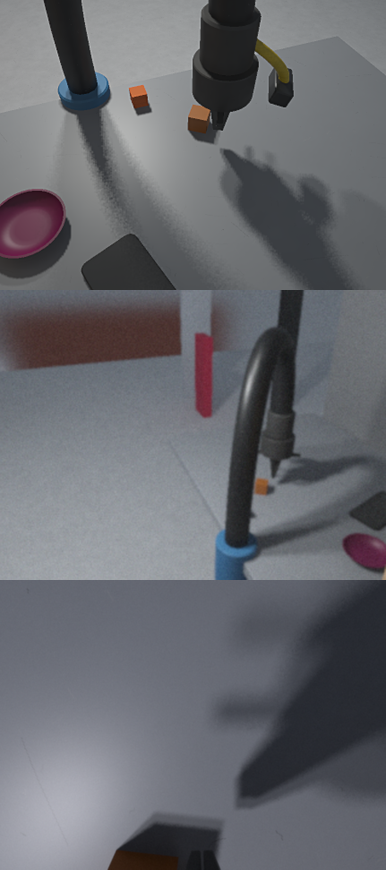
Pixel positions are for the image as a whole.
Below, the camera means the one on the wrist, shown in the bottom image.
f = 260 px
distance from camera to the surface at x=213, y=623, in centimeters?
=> Approximately 10.4 cm.
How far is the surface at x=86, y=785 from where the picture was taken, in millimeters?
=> Approximately 122 mm.
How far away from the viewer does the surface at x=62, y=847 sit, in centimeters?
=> Approximately 13.0 cm.
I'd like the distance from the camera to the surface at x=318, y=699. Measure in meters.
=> Approximately 0.109 m.
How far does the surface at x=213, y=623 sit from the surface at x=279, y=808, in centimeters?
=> Approximately 8.7 cm.
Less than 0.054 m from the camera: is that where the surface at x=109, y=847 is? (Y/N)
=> N.
